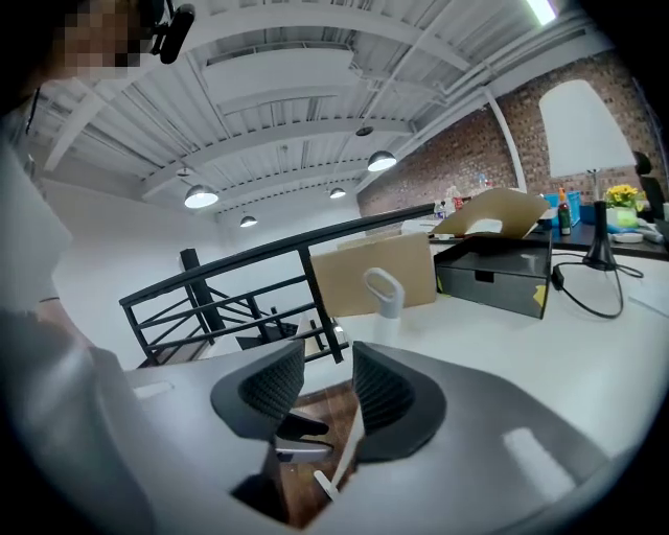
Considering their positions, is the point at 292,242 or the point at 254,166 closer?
the point at 292,242

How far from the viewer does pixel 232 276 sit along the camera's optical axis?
217.37 inches

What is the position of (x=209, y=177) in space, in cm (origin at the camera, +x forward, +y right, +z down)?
(280.6, -274.6, -199.6)

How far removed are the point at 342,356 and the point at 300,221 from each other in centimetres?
572.9

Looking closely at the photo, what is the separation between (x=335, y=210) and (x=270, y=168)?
3296 mm

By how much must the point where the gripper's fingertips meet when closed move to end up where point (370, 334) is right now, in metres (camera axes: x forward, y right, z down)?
(0.138, 0.074, 0.064)

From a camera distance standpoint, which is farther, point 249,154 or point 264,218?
point 264,218

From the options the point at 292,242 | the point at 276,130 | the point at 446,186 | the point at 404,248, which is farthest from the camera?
the point at 446,186

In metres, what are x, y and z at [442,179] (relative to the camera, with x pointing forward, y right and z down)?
(2.587, 2.298, -1.743)

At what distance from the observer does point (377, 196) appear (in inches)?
198.86

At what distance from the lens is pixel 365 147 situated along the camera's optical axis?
3693 mm

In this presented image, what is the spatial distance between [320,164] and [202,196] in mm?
3415

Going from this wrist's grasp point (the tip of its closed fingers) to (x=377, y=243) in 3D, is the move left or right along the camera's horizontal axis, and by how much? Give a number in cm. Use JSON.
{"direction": "right", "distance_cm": 9.1}

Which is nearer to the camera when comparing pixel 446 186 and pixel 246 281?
pixel 446 186

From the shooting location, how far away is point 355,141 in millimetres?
3291

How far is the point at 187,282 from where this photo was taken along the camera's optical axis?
742mm

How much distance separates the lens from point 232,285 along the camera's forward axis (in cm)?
535.7

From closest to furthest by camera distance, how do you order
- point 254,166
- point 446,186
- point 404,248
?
point 404,248 < point 446,186 < point 254,166

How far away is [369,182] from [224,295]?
5.459m

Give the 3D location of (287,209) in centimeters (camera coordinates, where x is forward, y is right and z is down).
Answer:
(588.8, -164.9, -215.8)

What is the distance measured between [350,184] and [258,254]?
261.28 inches

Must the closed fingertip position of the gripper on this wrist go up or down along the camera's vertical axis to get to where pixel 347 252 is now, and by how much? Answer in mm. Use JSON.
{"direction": "up", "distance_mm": 75}

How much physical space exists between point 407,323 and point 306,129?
10.431ft

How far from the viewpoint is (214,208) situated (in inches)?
183.51

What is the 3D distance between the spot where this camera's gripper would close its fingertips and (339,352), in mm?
1037

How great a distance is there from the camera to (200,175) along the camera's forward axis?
2.460 meters

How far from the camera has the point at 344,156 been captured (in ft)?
13.051
